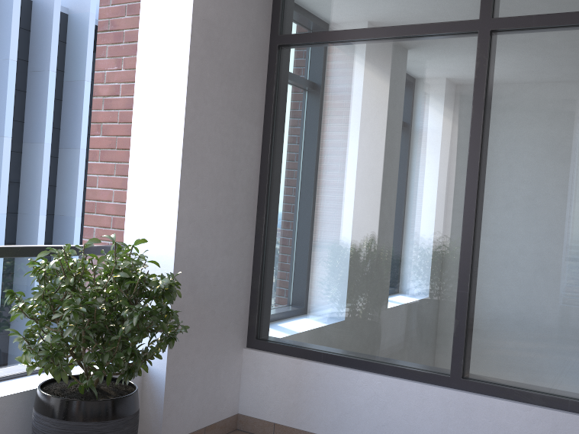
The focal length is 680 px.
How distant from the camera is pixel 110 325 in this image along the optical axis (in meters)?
2.66

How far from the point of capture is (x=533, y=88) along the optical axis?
11.3 feet

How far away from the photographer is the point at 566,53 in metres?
3.37

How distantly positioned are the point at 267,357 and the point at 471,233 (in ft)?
4.57

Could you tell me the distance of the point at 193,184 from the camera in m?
3.54

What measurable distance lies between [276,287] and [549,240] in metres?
1.55

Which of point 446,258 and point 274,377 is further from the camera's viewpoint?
point 274,377

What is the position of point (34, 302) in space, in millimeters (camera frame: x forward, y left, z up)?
(2847, 1093, -367)

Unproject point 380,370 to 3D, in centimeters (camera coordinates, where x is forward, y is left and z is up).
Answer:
(373, -50, -84)

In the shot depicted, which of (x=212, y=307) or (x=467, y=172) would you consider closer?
(x=467, y=172)

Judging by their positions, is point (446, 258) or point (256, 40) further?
point (256, 40)

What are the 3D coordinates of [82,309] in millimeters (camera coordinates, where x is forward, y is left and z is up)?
(2474, 768, -343)

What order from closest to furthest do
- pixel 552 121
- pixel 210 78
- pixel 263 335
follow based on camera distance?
pixel 552 121, pixel 210 78, pixel 263 335

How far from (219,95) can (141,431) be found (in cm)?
184

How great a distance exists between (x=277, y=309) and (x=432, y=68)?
1638 mm

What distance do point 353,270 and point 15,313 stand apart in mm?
1914

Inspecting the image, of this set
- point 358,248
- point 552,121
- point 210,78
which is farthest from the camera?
point 358,248

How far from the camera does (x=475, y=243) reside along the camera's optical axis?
354 centimetres

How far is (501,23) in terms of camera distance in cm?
349

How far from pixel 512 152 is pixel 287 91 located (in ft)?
4.44

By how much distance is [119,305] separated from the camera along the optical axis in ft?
8.69

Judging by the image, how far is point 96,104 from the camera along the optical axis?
3.73 meters

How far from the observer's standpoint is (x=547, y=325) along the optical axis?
3370mm
